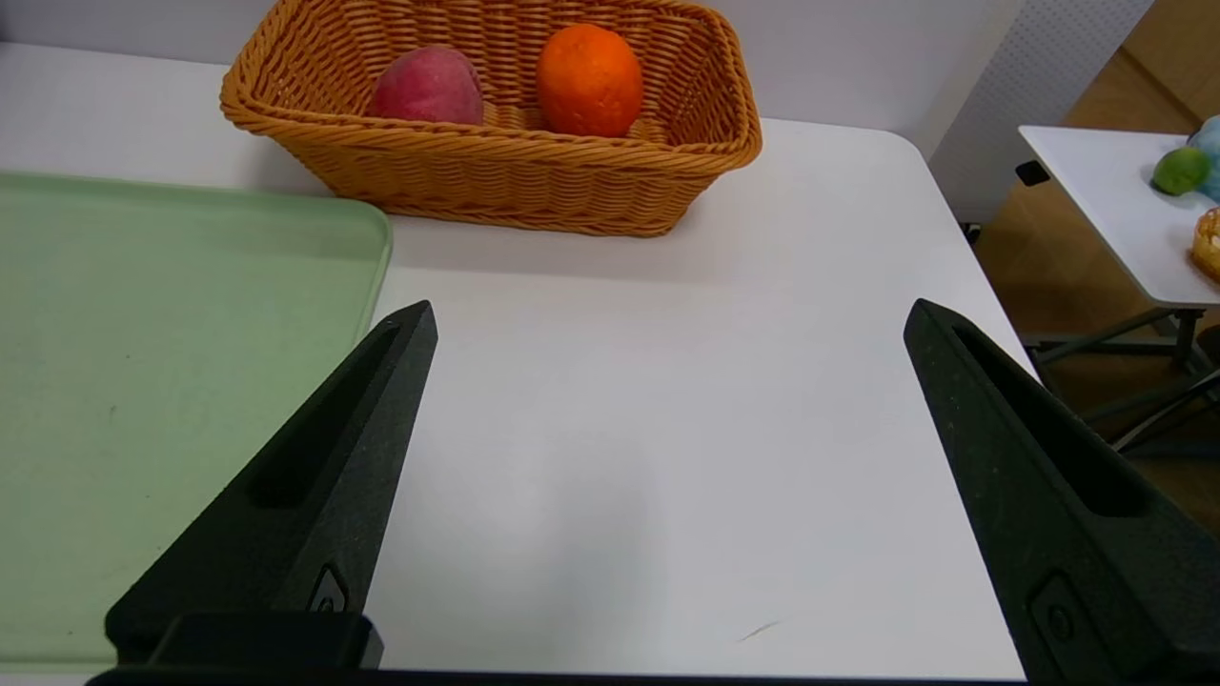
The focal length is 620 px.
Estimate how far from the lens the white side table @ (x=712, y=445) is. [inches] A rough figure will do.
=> roughly 13 in
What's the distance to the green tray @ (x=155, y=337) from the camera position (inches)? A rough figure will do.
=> roughly 13 in
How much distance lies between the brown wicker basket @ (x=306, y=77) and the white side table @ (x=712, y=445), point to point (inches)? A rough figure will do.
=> roughly 13 in
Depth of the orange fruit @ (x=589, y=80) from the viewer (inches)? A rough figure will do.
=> roughly 16 in
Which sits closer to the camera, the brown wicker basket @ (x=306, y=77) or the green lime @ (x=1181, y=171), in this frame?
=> the brown wicker basket
